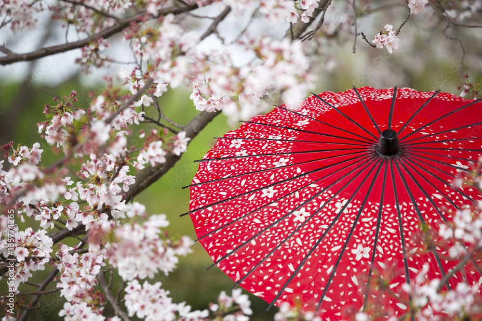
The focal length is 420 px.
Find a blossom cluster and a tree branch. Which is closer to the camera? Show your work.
Blossom cluster: pixel (142, 249), depth ≈ 68.8 cm
Tree branch: pixel (170, 158), depth ≈ 121.0 cm
Compare the depths: 68.8 < 121.0
Closer to the camera: blossom cluster
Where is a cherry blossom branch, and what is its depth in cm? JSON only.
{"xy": [81, 144], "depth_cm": 63.2}
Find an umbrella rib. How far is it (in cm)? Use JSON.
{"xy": [270, 185], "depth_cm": 98.0}
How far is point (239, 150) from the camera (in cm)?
112.2
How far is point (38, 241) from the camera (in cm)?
93.5
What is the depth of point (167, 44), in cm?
70.0
